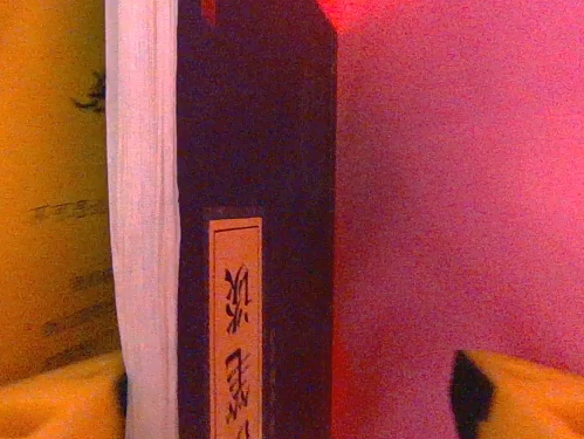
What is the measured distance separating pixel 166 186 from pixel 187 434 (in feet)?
0.12

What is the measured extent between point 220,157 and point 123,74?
2.2 centimetres

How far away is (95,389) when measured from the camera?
7.5 centimetres

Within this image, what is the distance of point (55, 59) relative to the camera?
0.254ft

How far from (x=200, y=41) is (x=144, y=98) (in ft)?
0.05

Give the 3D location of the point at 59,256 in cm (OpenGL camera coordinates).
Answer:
(-4.1, -0.7, -8.2)

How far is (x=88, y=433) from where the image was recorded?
0.07m

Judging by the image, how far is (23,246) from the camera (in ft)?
0.25

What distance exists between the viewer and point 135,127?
0.221 ft

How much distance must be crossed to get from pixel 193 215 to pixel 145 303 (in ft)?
0.05

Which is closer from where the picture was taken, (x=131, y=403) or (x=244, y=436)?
(x=131, y=403)

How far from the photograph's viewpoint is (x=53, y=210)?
80 mm

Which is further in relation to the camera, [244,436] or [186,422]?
[244,436]

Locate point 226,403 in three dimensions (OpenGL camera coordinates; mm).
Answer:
(-12, -33, -84)

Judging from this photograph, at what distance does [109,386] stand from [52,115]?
0.152ft

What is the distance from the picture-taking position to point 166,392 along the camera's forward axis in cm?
6.9

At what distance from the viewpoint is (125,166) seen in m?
0.07

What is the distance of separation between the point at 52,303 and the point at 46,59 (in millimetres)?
42

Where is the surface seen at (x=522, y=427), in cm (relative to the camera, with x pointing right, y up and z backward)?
(3.6, -3.3, -7.3)

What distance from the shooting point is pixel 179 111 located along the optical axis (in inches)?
2.71
